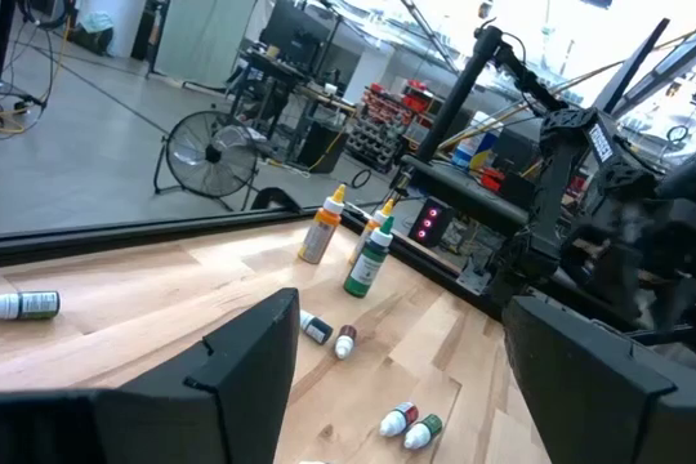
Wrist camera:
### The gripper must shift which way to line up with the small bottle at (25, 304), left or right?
Left

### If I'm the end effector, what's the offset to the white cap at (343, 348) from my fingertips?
Left: 3.7 cm, down: 19.9 cm, forward: 26.7 cm

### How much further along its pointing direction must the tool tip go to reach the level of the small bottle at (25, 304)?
About 16.6 cm

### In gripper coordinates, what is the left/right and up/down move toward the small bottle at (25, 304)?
Left: 25.9 cm, down: 9.3 cm

